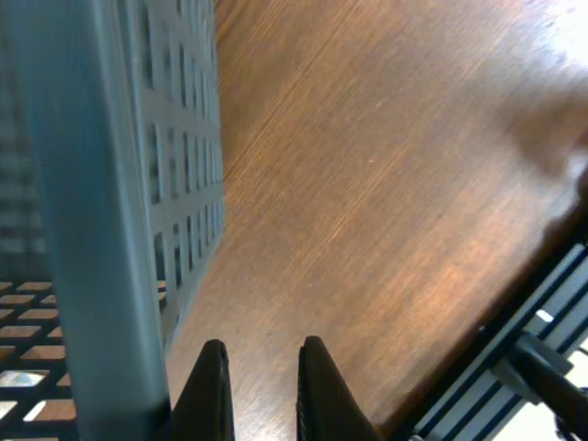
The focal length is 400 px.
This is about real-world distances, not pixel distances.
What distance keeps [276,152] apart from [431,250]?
0.155 metres

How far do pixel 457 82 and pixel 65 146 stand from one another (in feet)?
1.061

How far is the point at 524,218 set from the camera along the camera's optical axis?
33.0 cm

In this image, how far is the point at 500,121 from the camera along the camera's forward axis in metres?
0.320

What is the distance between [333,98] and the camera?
1.063ft

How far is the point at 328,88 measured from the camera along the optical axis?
32.3cm

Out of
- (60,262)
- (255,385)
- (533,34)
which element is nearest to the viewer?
(60,262)

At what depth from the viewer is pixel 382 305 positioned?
0.348 meters

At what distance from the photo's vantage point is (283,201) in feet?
1.110

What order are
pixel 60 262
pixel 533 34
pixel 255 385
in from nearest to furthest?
pixel 60 262, pixel 533 34, pixel 255 385

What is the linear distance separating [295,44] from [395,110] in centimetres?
9.6

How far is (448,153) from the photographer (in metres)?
0.326

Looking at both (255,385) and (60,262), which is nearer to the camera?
(60,262)

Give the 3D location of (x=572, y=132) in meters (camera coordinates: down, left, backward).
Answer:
(-0.070, -0.223, -0.318)

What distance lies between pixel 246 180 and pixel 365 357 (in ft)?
0.619

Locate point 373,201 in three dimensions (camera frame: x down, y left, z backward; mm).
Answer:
(-16, -66, -335)

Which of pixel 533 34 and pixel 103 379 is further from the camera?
pixel 533 34

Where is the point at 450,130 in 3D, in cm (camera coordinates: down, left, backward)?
(-7.3, -12.6, -32.3)

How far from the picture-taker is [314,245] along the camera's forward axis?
0.343 m

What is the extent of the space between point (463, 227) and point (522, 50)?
145mm

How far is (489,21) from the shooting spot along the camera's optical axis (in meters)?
0.309

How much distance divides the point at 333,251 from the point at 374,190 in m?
0.062

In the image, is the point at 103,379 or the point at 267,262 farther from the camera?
the point at 267,262
